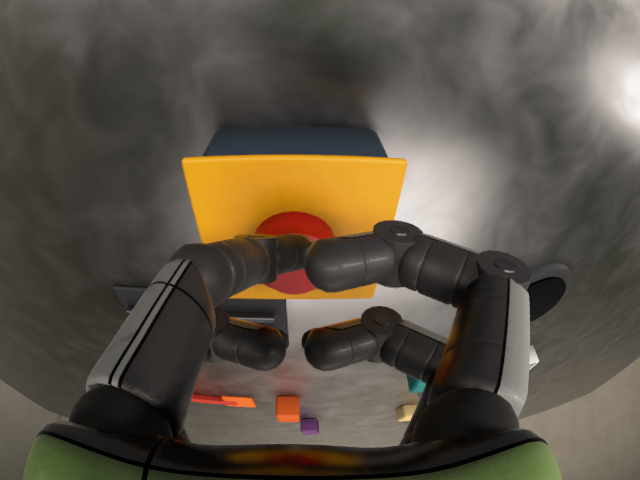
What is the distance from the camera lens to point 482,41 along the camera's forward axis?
139mm

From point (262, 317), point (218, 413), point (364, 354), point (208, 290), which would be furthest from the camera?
point (218, 413)

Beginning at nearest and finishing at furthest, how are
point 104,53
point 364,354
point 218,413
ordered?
point 364,354, point 104,53, point 218,413

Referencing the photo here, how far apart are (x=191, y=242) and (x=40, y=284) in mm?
244

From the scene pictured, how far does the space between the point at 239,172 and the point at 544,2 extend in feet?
0.673

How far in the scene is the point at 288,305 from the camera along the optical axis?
30.0 cm

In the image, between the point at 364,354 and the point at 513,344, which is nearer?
the point at 513,344

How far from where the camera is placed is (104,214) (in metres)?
0.212

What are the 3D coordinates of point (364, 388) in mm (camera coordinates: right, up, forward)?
(74, -246, 479)

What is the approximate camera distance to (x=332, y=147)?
6.12 inches

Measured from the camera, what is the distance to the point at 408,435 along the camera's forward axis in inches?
2.92

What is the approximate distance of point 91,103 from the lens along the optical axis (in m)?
0.151

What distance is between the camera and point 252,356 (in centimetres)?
10.0

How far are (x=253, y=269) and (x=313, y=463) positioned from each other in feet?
0.232

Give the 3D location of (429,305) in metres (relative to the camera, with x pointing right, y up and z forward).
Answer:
(0.115, -0.069, 0.314)

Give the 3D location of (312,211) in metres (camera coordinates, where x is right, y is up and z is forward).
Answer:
(-0.004, 0.014, 0.160)

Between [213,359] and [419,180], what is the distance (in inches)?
6.69

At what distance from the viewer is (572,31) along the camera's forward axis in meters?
0.124

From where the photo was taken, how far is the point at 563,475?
2331 mm

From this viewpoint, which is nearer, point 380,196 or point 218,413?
point 380,196

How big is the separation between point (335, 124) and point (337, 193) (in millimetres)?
52

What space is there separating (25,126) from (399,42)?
261mm

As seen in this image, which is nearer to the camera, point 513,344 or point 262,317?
point 513,344
